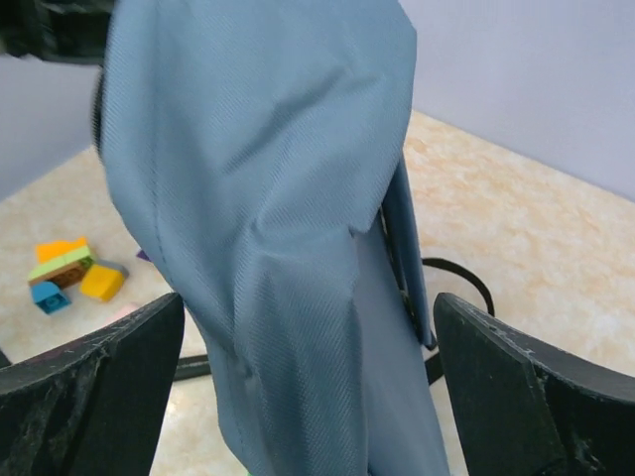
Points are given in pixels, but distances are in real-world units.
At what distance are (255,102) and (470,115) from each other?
64.9 cm

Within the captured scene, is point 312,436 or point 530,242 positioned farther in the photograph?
point 530,242

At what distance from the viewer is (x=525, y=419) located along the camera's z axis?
84mm

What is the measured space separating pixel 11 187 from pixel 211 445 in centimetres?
59.9

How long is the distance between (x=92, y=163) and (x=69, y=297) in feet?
0.880

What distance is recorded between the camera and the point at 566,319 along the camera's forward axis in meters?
0.511

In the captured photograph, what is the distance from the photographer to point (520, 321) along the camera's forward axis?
51.2cm

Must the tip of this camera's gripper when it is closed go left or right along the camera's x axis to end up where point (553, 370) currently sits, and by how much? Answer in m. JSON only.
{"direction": "right", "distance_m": 0.048}

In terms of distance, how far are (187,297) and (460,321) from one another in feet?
0.261

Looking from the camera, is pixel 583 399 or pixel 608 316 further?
pixel 608 316

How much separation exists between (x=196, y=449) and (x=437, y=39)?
65.3cm

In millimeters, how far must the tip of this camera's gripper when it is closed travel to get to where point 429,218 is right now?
499

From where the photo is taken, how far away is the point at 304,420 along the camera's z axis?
11.5 cm

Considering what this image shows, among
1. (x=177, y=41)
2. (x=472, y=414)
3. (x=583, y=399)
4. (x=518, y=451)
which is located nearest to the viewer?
(x=583, y=399)

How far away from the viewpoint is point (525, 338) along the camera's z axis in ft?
0.332

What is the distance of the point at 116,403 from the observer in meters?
0.096

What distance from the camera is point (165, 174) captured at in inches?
5.16

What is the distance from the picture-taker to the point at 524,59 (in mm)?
597

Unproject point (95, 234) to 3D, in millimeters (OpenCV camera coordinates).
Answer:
(-326, -5, 629)

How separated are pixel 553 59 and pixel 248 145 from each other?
1.932ft

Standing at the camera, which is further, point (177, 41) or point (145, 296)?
point (145, 296)

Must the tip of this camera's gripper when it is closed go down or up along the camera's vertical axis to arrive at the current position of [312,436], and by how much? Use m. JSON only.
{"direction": "down", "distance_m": 0.032}

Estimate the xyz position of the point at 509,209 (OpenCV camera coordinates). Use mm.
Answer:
(279, -41, 621)

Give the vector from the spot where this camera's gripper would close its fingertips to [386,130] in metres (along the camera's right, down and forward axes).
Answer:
(0.027, -0.059, 0.002)

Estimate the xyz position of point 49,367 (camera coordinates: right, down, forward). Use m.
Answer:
(-0.051, 0.025, 0.081)

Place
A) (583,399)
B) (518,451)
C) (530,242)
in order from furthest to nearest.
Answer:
(530,242) → (518,451) → (583,399)

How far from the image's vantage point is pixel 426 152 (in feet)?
2.311
